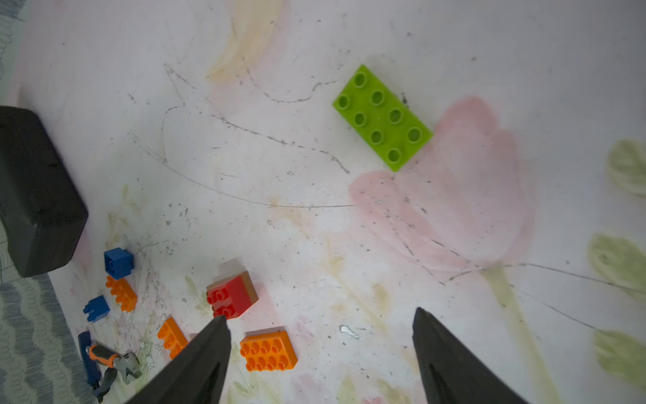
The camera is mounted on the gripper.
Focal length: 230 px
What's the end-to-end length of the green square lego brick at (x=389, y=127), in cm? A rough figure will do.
6 centimetres
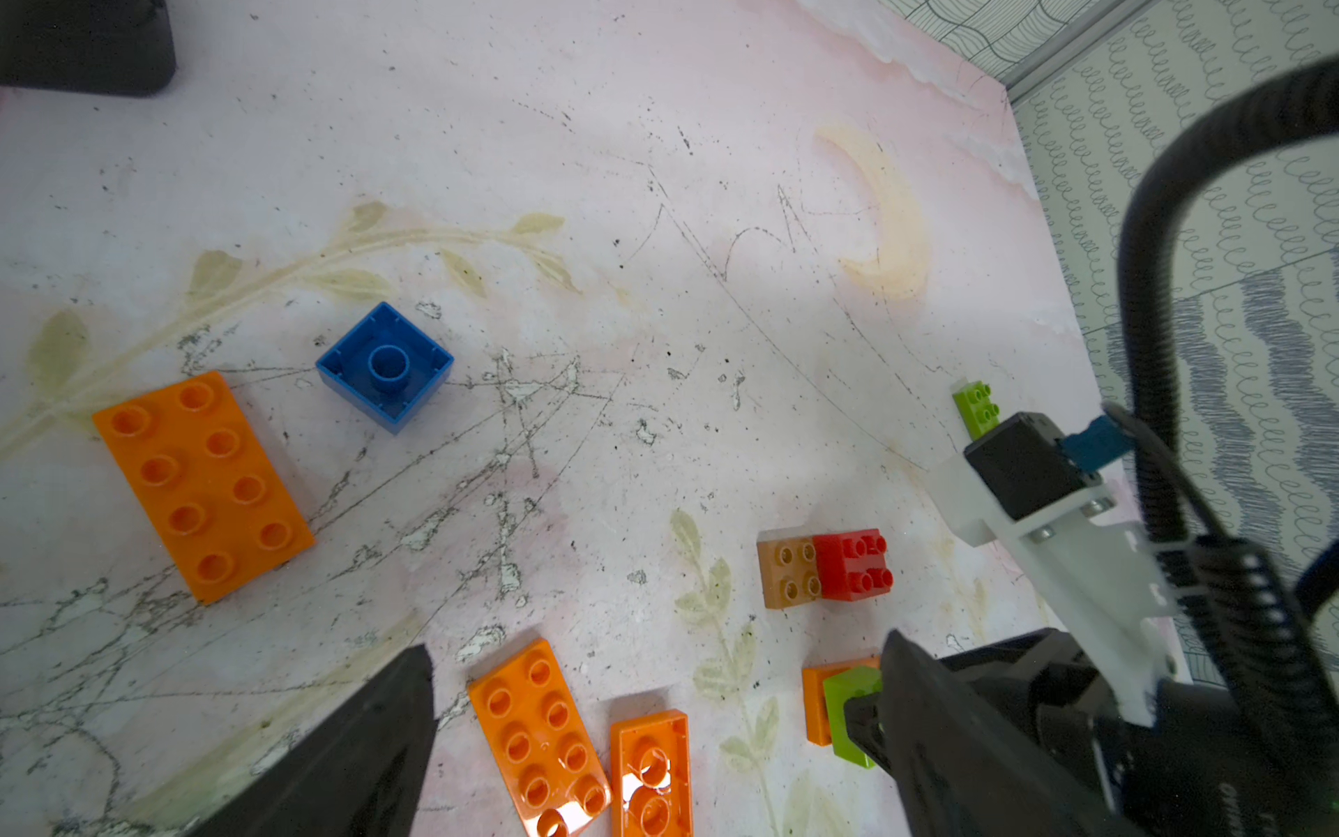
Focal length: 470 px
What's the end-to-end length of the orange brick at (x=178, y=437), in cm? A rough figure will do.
6 centimetres
